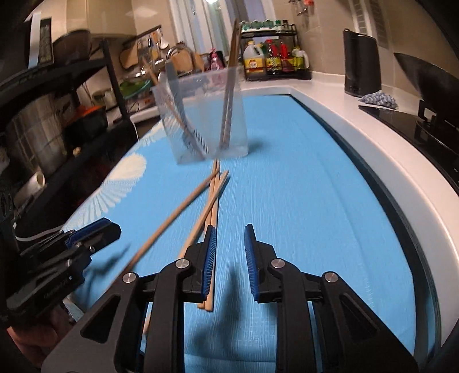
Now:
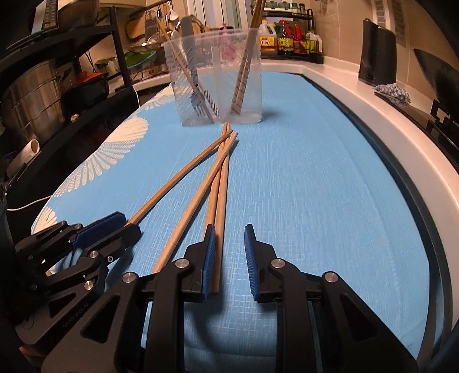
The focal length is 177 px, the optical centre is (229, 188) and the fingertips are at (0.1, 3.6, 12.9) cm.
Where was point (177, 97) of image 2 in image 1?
[170, 137]
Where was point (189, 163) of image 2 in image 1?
[184, 200]
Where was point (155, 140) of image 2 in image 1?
[153, 179]
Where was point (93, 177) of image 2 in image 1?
[100, 213]
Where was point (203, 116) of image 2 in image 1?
[195, 153]
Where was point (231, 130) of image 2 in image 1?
[220, 166]
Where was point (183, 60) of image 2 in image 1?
[171, 103]
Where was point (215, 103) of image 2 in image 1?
[204, 141]
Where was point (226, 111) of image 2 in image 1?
[215, 147]
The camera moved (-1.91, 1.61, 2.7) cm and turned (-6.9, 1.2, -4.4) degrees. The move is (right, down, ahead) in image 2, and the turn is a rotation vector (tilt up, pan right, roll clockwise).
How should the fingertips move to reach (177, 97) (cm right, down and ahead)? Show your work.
Same point in image 1: (170, 137)
Lens distortion: too large to triangulate
Depth by eye ≈ 25.9 cm
Right of the camera ≈ -8.7 cm
Down from the camera ≈ -15.2 cm
Offset = (right, down, depth) - fingertips = (-8.7, -15.2, 25.9) - (0.1, 3.6, 12.9) = (-8.8, -18.8, 13.0) cm
Between the fingers? no
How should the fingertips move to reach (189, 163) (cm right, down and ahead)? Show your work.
Same point in image 1: (184, 200)
Lens distortion: too large to triangulate
Depth by eye ≈ 19.9 cm
Right of the camera = (x - centre x) · depth / focal length = (189 - 229) · 19.9 / 177 = -4.5 cm
Down from the camera = (y - centre y) · depth / focal length = (163 - 188) · 19.9 / 177 = -2.8 cm
Offset = (right, down, depth) - fingertips = (-4.5, -2.8, 19.9) - (0.1, 3.6, 12.9) = (-4.6, -6.4, 7.0) cm
Between the fingers? no
